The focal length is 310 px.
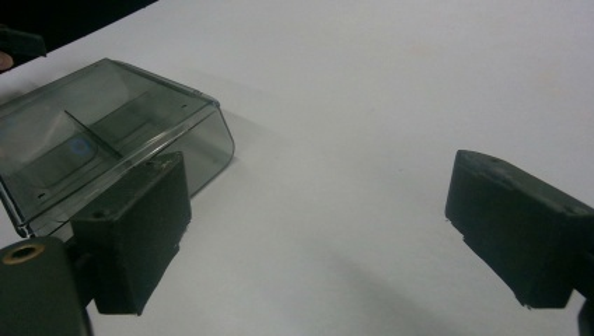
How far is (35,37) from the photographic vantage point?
0.36 metres

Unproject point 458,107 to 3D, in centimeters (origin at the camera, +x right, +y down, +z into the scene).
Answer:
(11.9, -4.4, 22.1)

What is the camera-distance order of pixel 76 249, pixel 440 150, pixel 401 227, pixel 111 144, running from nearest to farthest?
1. pixel 76 249
2. pixel 401 227
3. pixel 440 150
4. pixel 111 144

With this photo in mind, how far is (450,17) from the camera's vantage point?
32.0cm

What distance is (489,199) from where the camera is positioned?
3.07 inches

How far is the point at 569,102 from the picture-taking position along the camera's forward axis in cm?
20.3

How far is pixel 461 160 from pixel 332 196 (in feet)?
0.34

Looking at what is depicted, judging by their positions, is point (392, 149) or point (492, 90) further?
point (492, 90)

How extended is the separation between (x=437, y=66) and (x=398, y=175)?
0.431 ft

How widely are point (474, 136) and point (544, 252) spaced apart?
15.4cm

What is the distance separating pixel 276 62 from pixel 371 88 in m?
0.12

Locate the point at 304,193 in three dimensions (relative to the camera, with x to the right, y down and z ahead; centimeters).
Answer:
(0.5, 1.7, 19.3)

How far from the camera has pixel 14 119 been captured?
0.26 meters

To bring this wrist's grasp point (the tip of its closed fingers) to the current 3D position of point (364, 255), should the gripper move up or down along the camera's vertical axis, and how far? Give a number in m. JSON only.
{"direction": "down", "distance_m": 0.039}

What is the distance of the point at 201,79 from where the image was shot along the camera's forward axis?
33.1 centimetres

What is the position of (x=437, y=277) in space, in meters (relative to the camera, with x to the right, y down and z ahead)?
(0.066, 0.052, 0.142)

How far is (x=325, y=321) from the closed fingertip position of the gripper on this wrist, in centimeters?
6.9

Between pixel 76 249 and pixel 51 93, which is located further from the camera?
pixel 51 93

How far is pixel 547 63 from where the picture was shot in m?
0.23

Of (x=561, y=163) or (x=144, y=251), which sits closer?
(x=144, y=251)

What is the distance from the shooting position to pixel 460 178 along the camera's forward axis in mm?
88

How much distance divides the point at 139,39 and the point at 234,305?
17.90 inches

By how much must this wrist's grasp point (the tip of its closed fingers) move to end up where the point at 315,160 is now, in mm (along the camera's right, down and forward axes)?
(5, -12, 99)

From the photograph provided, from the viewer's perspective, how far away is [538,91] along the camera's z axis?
21.6 centimetres

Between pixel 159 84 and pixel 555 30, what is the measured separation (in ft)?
1.12

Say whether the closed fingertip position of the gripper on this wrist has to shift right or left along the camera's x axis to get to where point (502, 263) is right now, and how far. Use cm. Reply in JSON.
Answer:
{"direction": "right", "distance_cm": 4.3}

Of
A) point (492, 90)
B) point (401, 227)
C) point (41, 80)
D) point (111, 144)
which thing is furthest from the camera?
point (41, 80)
